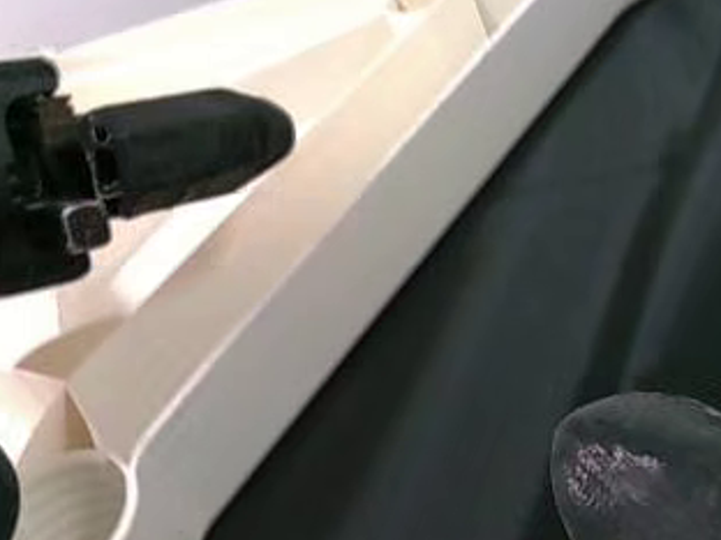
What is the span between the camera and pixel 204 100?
0.881 ft

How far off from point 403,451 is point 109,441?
0.075 meters

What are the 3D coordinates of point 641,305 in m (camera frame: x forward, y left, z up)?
(0.242, -0.068, -0.009)

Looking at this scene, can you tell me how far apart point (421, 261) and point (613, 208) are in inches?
2.17

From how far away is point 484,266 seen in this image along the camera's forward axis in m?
0.279

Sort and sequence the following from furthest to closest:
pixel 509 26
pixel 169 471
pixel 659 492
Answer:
pixel 509 26
pixel 169 471
pixel 659 492

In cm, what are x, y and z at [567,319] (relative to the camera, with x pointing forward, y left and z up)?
(24.9, -5.2, -1.3)

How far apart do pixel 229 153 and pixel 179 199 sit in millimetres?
20

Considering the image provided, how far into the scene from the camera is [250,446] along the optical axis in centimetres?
24.0

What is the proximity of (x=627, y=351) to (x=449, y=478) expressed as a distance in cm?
5.2

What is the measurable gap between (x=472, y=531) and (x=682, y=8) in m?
0.225

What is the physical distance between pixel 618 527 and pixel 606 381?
139mm

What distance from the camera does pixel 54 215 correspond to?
238 millimetres

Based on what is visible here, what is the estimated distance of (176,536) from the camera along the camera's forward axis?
21.5cm

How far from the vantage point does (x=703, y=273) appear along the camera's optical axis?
0.797 ft

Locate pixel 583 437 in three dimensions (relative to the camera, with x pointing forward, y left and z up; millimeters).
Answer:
(97, -22, -17)

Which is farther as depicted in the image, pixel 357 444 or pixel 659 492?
pixel 357 444

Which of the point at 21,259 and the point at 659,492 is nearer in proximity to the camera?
the point at 659,492

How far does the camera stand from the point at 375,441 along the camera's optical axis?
0.786ft

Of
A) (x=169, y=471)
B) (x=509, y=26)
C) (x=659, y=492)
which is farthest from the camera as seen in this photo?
(x=509, y=26)

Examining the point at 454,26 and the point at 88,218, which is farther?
the point at 454,26

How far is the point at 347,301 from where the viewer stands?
0.265m

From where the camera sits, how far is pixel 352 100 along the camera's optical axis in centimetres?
31.9
